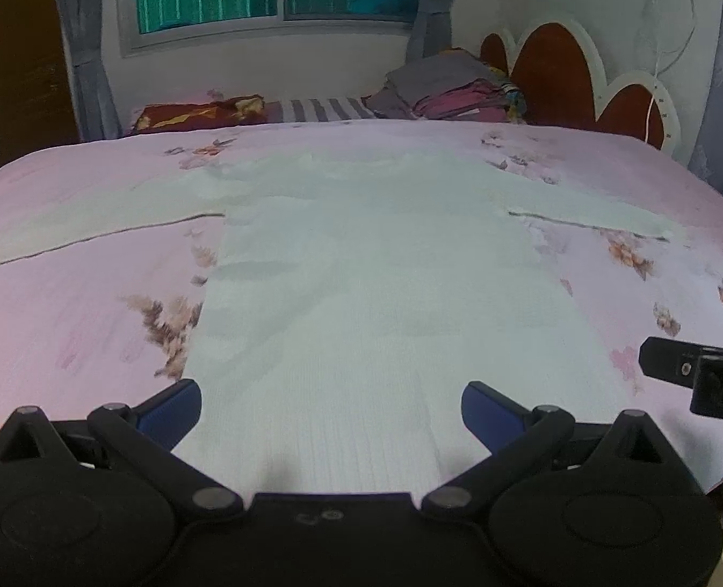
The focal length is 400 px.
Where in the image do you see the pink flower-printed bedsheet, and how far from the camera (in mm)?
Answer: (x=64, y=312), 316 millimeters
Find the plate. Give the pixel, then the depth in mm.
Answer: The camera can't see the plate from here.
